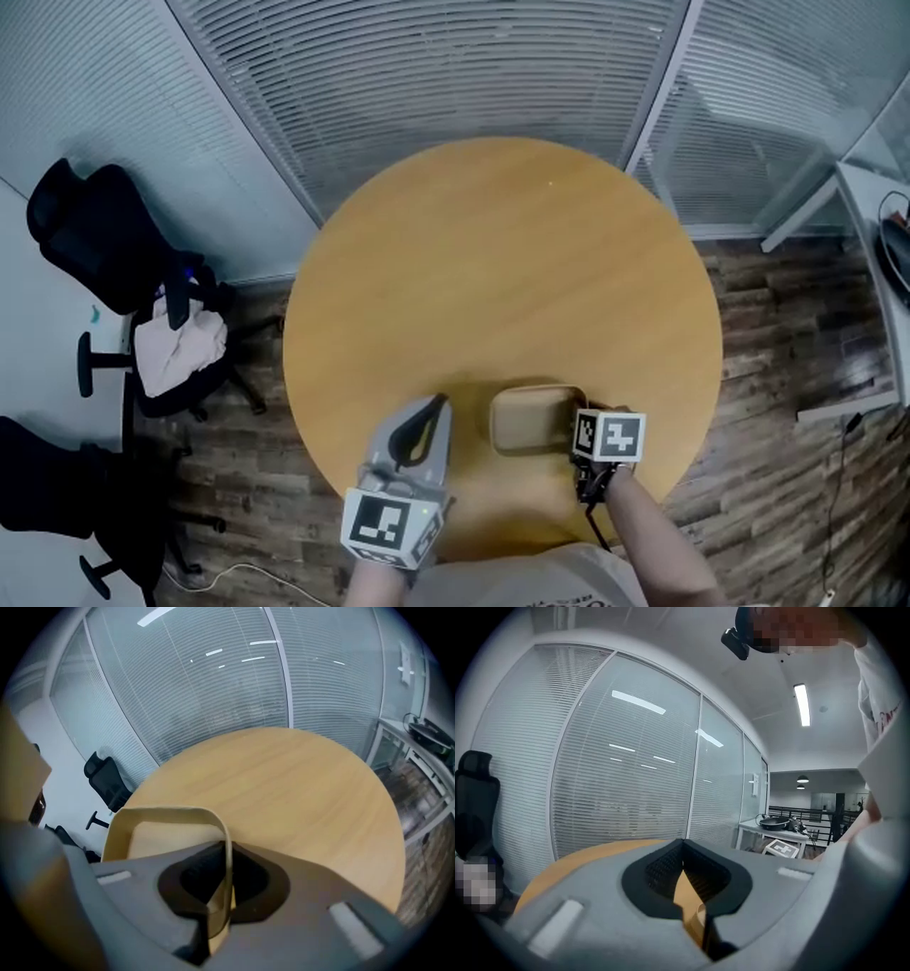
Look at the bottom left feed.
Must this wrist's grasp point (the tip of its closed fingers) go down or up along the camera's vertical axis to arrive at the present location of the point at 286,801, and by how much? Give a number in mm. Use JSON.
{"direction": "up", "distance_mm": 25}

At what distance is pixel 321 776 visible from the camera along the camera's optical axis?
220 mm

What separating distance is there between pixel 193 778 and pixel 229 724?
0.482 meters

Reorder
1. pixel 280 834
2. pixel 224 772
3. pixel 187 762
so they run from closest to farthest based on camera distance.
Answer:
pixel 280 834
pixel 224 772
pixel 187 762

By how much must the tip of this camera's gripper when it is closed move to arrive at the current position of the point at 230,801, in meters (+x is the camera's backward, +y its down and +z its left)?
(-0.145, -0.019, -0.012)

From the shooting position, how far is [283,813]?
0.193 meters

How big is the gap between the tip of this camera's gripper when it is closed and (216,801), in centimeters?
16.1

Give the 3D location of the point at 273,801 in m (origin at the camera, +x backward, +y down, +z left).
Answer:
(-0.217, 0.029, -0.097)

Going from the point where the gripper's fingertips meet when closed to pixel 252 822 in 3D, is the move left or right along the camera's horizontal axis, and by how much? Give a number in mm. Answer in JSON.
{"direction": "right", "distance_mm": 53}

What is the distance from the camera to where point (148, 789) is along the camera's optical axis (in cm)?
45.2

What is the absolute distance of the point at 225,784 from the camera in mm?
301

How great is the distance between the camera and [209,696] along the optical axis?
0.513 meters

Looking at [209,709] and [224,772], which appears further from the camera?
[209,709]

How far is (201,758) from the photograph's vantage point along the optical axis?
1.552ft

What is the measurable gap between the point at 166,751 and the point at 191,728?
0.301m

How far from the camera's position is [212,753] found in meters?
0.479

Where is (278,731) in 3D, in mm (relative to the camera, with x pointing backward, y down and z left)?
(-458, -272, -242)

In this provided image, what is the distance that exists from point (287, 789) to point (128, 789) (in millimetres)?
1646

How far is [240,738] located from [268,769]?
1.003ft

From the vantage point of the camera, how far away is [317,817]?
0.162 meters

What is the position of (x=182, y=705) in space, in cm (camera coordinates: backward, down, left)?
(-54.2, -51.4, 28.6)

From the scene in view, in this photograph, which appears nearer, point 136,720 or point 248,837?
point 248,837

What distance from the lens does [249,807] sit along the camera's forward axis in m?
0.226

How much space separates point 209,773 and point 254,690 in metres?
0.571

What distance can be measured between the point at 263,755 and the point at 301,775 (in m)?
0.148

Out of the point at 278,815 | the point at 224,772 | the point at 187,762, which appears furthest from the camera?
the point at 187,762
